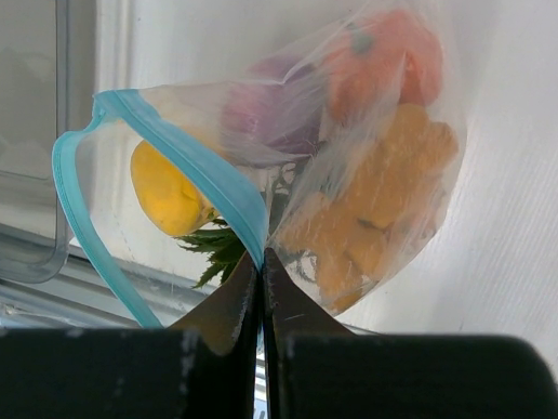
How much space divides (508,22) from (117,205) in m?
0.390

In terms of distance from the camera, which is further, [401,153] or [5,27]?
[5,27]

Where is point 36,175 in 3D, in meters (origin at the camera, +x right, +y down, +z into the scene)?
(-0.260, -0.037, 0.440)

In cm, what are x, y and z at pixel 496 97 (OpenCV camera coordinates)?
(17.8, -9.2, 35.6)

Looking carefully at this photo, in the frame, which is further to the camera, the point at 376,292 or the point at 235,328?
the point at 376,292

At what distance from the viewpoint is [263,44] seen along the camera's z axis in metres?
0.377

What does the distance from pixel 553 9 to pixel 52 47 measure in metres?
0.438

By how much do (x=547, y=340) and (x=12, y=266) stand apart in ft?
1.772

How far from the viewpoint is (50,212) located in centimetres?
44.7

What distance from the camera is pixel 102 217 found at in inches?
17.54

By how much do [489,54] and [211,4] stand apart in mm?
238

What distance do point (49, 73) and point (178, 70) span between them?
136mm

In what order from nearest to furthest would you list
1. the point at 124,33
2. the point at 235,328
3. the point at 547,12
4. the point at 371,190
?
the point at 235,328 → the point at 371,190 → the point at 547,12 → the point at 124,33

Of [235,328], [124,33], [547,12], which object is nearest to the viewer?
[235,328]

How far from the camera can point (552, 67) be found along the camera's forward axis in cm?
34.4

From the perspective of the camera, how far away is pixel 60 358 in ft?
0.110

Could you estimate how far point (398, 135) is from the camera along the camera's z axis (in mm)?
288

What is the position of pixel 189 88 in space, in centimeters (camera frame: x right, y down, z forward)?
(-7.9, -10.7, 37.0)

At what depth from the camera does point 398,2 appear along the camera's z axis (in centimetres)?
34.2

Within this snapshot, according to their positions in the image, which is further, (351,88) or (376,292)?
(376,292)

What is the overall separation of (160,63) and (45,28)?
12.1cm

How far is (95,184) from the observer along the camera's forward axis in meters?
0.434

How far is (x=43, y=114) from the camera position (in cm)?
42.2
